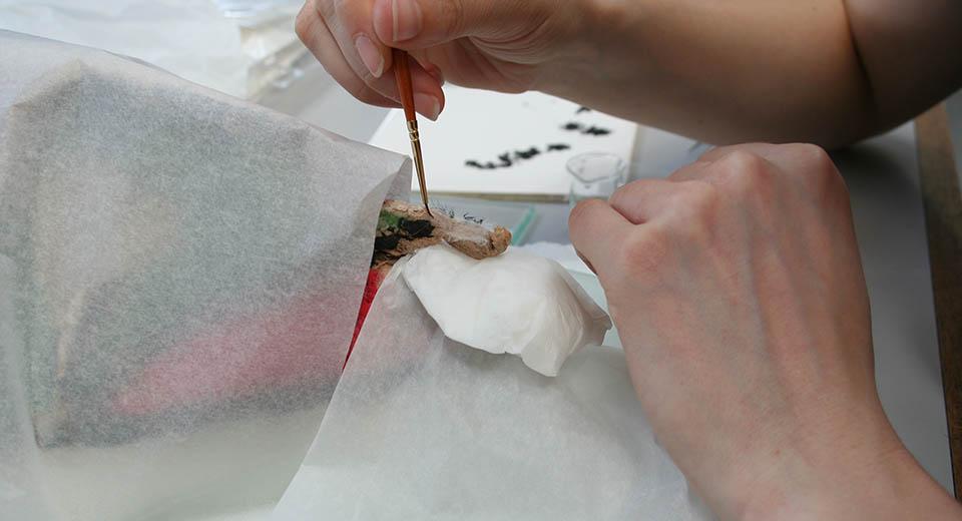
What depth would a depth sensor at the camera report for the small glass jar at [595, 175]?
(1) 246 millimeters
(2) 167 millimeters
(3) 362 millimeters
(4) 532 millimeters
(4) 532 millimeters
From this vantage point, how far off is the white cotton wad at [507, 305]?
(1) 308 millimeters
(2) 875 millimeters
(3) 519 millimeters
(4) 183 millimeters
(1) 308 millimeters
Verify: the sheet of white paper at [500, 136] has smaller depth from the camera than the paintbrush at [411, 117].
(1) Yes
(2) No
(2) No
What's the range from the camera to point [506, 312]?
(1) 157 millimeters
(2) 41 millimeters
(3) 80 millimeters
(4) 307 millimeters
(4) 307 millimeters
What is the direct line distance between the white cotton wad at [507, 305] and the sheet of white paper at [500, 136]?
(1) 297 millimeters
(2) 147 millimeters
(1) 297 millimeters
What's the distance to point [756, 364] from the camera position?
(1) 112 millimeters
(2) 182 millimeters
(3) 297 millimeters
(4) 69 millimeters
(3) 297 millimeters
